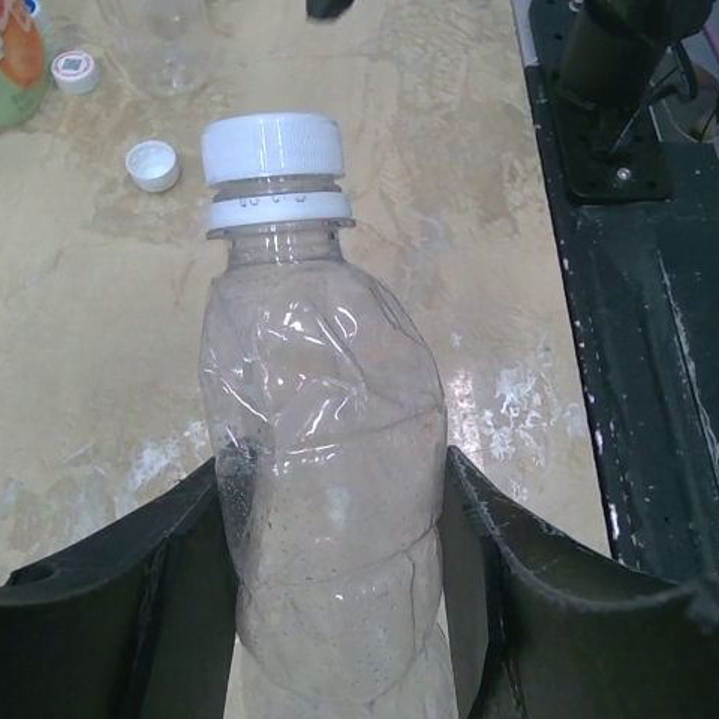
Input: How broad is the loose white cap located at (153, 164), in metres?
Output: ~0.034m
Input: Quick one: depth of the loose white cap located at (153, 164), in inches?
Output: ~14.5in
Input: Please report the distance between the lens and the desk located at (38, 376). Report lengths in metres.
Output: ~0.321m
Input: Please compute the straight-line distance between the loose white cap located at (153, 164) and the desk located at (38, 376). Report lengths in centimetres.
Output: ~14.9cm
